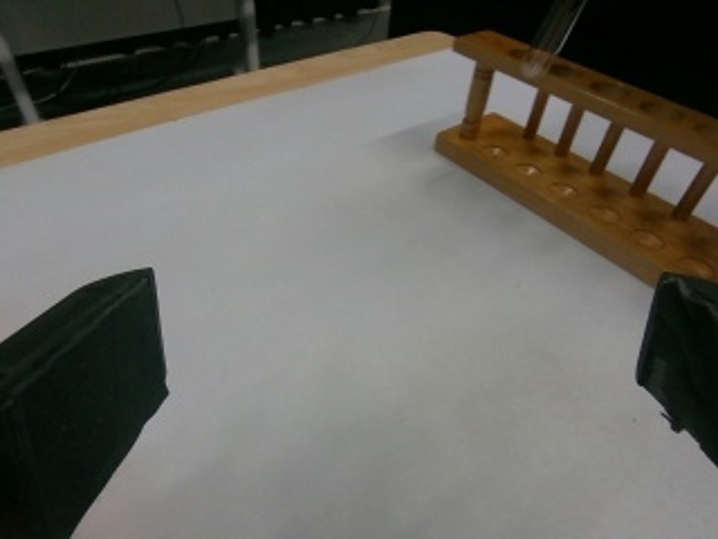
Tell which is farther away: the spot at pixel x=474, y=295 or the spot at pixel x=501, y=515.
The spot at pixel x=474, y=295

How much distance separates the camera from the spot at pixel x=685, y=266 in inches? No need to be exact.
11 inches

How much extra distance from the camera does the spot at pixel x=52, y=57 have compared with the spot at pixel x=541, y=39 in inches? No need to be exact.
59 inches

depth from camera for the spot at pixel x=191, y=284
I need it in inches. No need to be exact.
11 inches

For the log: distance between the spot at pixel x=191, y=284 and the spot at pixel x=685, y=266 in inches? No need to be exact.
11 inches

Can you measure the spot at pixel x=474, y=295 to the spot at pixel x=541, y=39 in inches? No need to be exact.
6 inches

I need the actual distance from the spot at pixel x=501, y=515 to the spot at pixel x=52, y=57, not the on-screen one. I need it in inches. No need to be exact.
86 inches

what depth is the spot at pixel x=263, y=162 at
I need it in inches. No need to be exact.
14 inches

